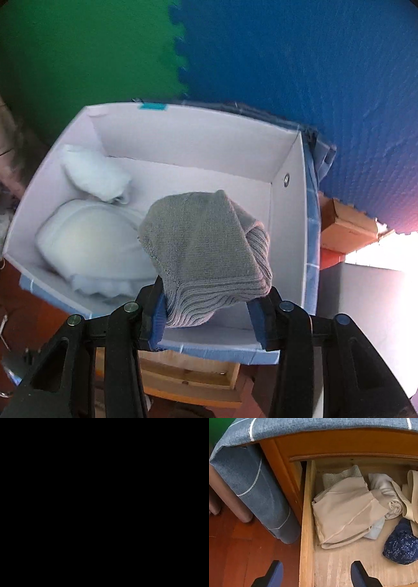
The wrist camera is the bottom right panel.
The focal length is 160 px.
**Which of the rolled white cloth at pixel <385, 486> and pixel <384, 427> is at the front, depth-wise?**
Pretty sure it's pixel <384, 427>.

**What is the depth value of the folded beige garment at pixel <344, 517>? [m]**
About 0.232 m from the camera.

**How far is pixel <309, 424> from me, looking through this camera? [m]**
Approximately 0.105 m.

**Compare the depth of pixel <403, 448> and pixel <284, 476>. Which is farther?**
Pixel <284, 476> is farther.

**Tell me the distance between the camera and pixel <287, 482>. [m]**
Approximately 0.245 m.

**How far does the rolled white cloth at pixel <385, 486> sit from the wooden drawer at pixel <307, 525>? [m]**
I'd say 0.162 m.

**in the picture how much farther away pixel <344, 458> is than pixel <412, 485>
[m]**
By about 0.072 m.

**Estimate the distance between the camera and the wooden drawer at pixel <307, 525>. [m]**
Estimated at 0.231 m.

